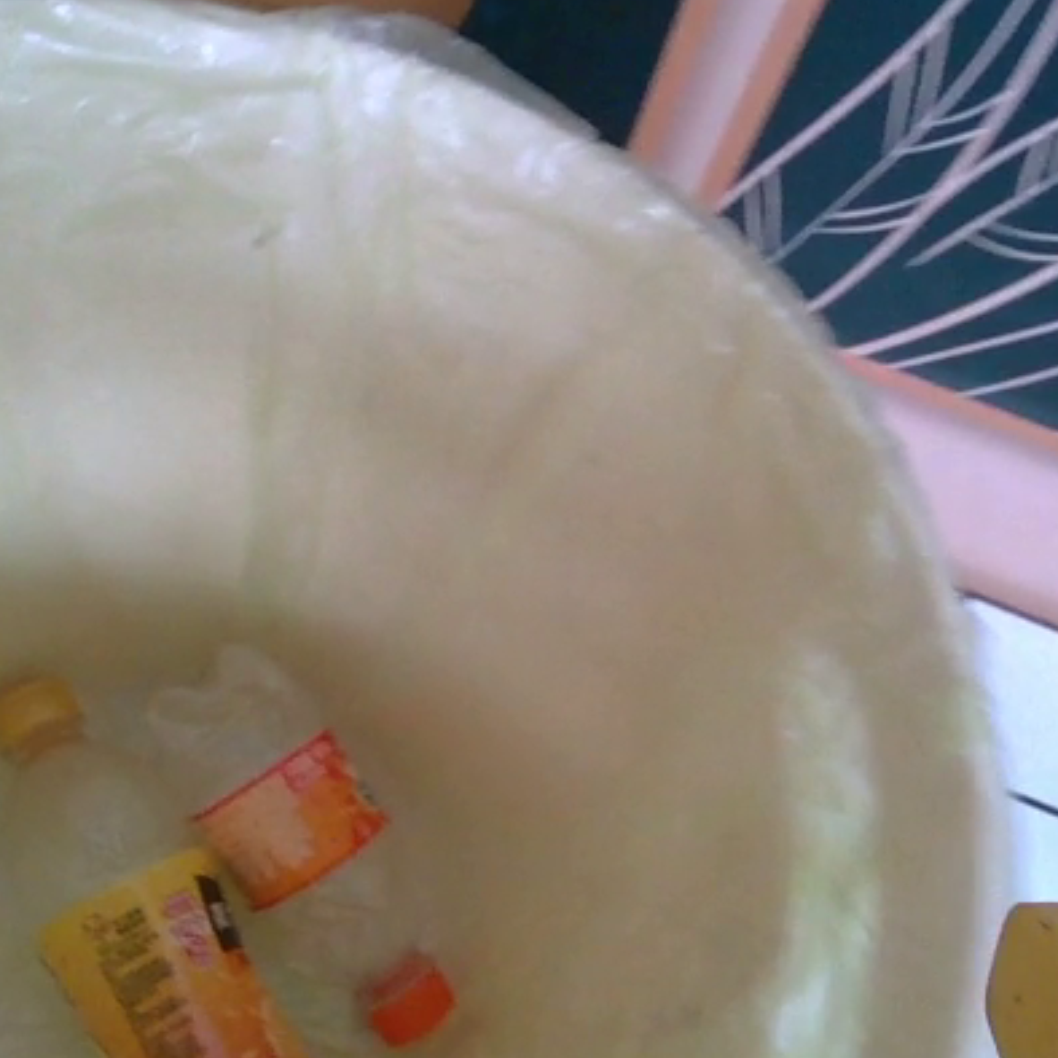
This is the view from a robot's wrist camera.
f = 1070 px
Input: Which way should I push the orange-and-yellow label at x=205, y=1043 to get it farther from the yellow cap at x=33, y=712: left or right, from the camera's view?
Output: Right
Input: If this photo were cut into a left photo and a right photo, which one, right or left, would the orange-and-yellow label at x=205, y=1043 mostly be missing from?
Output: Right
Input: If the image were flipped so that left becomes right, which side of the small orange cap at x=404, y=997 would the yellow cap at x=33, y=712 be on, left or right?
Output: Right
